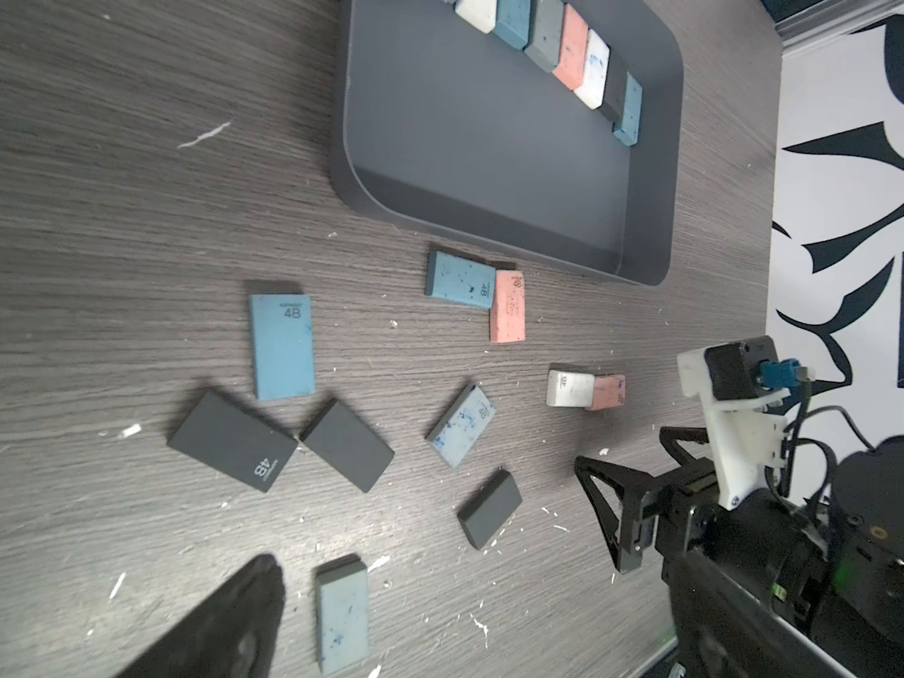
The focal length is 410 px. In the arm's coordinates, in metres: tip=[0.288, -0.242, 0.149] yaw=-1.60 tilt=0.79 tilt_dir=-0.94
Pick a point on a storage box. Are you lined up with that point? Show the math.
Storage box: at (505, 165)
Going straight down, the gripper lands at: (298, 456)
Error right in the picture ~ 0.128 m
Error up in the picture ~ 0.162 m
Picture right, in the arm's axes = (cos(yaw), sin(yaw)) = (cos(-1.60), sin(-1.60)) = (-0.029, -1.000)
Picture up, in the arm's axes = (-sin(yaw), cos(yaw)) = (1.000, -0.029)
Move = error right * picture right + error up * picture up = 0.128 * (-0.029, -1.000) + 0.162 * (1.000, -0.029) = (0.158, -0.133) m
Goal = tip + move = (0.288, -0.242) + (0.158, -0.133) = (0.446, -0.375) m
Length of the move = sqrt(0.158**2 + (-0.133)**2) = 0.207 m
Lined up (within 0.02 m)? 0.207 >= 0.02, so no
